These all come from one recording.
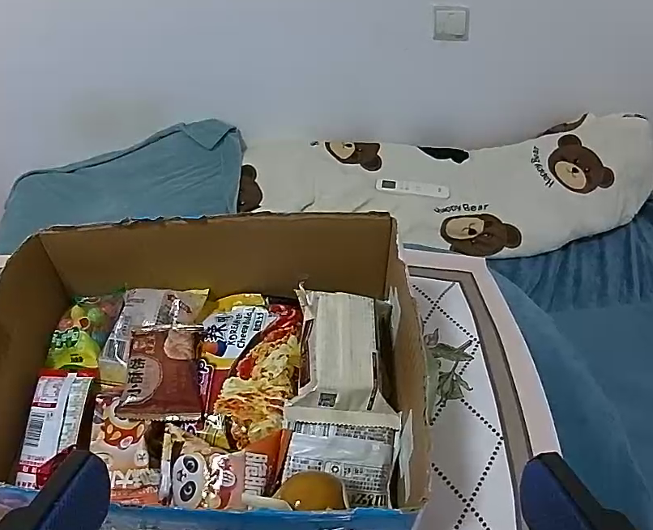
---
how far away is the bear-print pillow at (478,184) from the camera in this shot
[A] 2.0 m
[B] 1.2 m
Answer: [B] 1.2 m
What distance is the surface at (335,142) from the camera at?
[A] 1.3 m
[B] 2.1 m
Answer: [A] 1.3 m
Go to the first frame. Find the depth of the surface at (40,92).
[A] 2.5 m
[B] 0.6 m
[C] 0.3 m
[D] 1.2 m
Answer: [D] 1.2 m
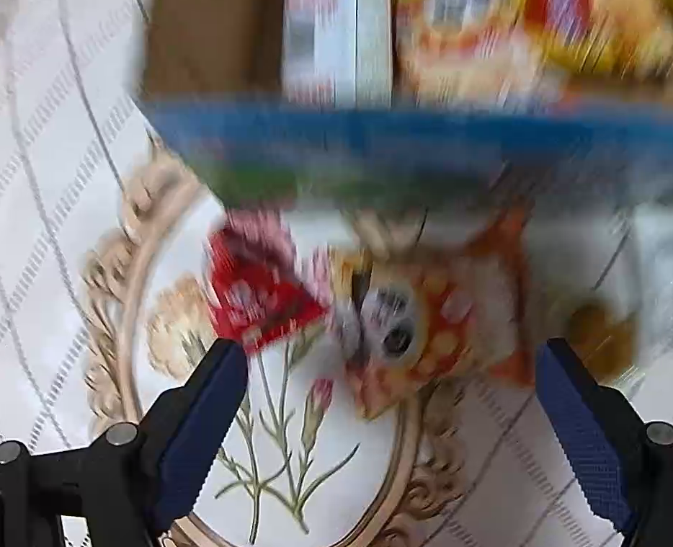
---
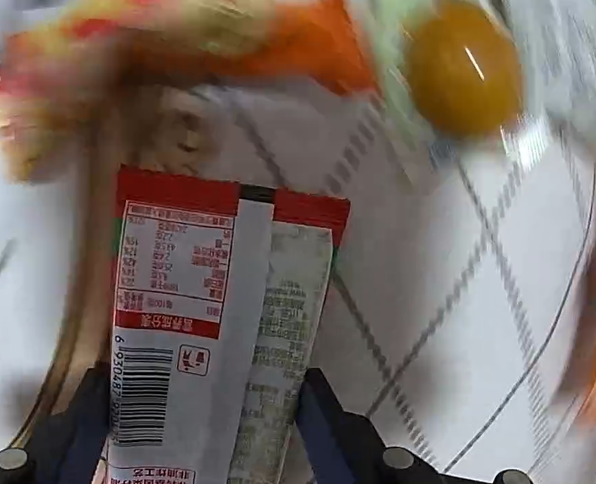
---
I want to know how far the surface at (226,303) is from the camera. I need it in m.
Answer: 0.1 m
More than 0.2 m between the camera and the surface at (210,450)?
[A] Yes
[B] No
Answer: [B] No
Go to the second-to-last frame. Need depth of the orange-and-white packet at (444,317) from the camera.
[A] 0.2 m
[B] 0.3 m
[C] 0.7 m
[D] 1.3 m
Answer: [A] 0.2 m
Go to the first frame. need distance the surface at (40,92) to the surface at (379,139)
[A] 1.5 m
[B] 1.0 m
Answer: [B] 1.0 m
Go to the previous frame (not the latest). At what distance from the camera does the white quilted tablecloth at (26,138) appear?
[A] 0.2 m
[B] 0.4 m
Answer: [A] 0.2 m
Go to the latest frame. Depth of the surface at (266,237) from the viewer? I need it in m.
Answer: 0.1 m
